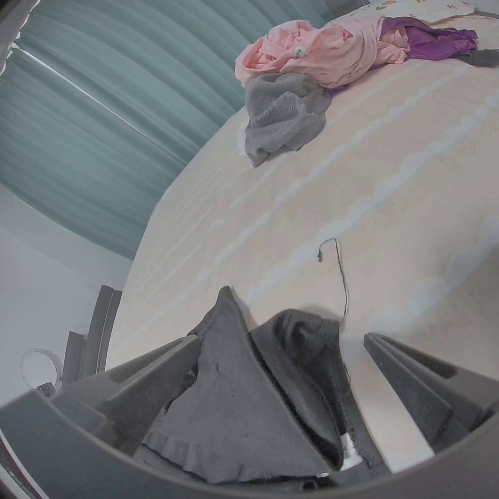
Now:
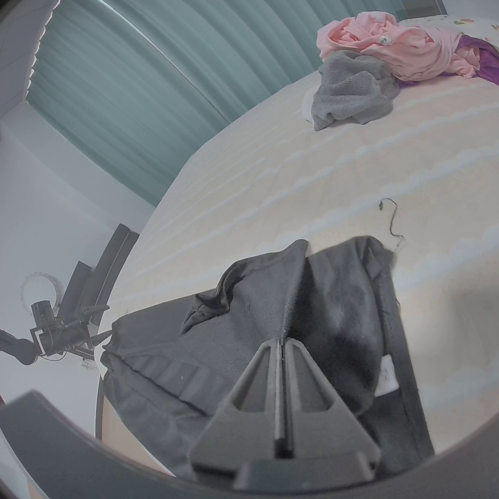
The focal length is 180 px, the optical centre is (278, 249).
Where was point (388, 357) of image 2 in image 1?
[346, 435]
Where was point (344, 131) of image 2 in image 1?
[279, 164]
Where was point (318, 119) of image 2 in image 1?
[251, 156]
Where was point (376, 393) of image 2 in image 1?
[340, 469]
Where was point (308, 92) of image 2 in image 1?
[241, 126]
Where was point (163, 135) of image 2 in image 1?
[125, 189]
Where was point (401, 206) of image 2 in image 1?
[344, 250]
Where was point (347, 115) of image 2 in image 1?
[278, 145]
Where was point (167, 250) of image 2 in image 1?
[144, 317]
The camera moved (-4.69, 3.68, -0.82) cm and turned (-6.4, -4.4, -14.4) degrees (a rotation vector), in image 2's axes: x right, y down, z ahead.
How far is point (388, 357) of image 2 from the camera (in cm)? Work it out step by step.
Match in image 1: (346, 435)
Lens distortion: too large to triangulate
Depth by eye ≈ 8.5 cm
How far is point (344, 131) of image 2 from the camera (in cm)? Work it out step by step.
Match in image 1: (279, 164)
Lens distortion: too large to triangulate
Depth by eye ≈ 23.1 cm
